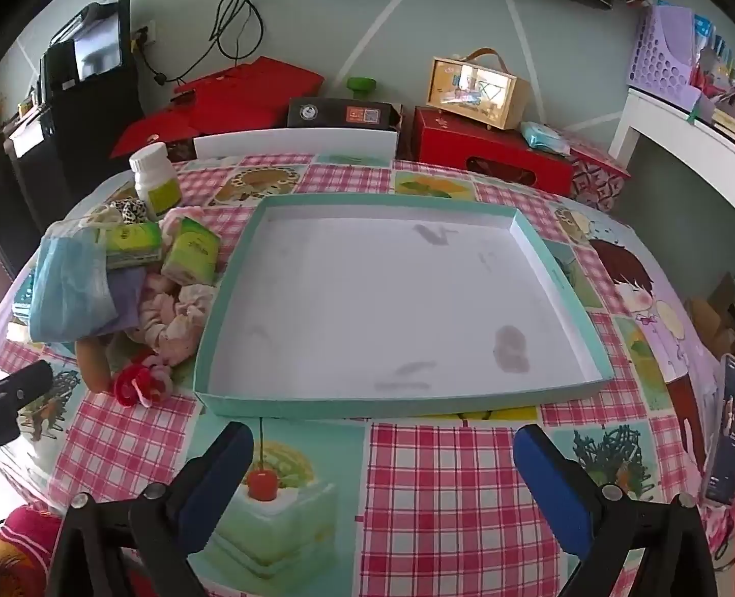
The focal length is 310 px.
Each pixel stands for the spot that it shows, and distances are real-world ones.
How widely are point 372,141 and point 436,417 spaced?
0.470 m

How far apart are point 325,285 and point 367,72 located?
2.246ft

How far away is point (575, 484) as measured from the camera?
58 mm

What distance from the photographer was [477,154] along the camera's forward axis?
52.1 cm

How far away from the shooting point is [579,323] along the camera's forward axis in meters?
0.221

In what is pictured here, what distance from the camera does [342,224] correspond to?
32.2cm

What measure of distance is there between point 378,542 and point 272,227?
0.296 metres

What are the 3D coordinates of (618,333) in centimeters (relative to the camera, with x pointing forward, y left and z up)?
(24.1, -25.4, -2.8)

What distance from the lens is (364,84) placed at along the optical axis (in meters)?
0.623

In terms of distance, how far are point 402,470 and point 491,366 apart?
100mm

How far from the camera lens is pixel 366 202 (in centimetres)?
32.3

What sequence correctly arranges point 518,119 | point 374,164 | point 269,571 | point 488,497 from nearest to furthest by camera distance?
point 269,571 < point 488,497 < point 374,164 < point 518,119

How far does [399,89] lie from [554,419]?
791 mm

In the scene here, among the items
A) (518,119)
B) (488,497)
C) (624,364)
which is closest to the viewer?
(488,497)

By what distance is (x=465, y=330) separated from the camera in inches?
9.17

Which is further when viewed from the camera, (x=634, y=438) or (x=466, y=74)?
(x=466, y=74)

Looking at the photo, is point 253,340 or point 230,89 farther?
point 230,89

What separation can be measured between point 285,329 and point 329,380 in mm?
55

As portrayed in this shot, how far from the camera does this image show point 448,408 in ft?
0.573

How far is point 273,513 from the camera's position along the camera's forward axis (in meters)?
0.137

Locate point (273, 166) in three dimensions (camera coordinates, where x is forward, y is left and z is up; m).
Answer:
(0.435, 0.143, 0.205)

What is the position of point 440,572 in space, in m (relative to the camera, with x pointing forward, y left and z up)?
(0.114, -0.038, -0.143)

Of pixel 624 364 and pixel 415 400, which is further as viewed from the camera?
pixel 624 364
